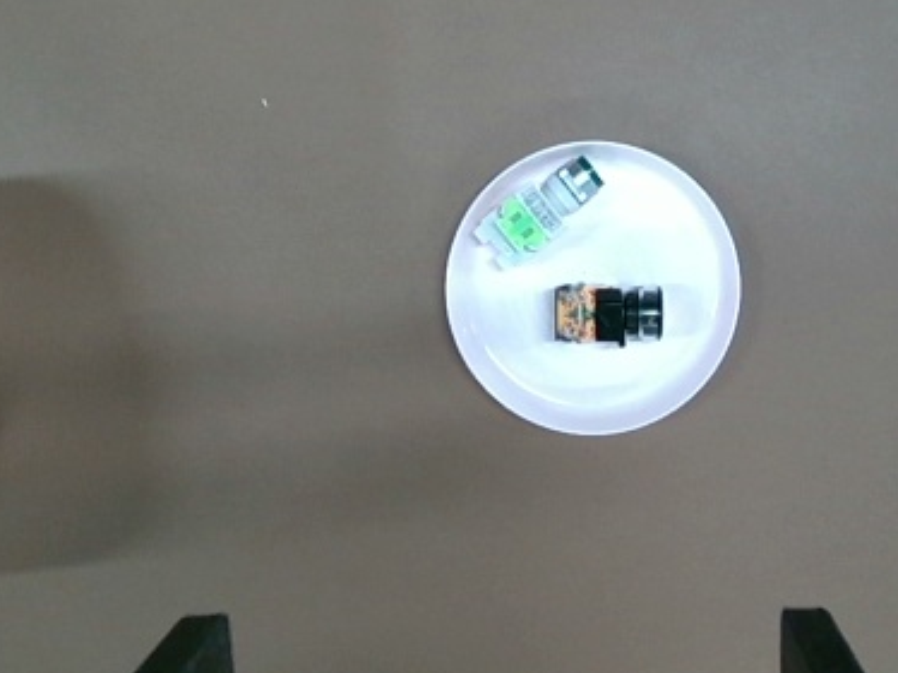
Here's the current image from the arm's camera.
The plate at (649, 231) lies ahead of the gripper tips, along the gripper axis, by 0.44m.
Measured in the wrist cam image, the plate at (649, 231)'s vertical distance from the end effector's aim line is 0.05m up.
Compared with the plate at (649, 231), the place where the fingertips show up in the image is lower.
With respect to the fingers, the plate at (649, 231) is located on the right.
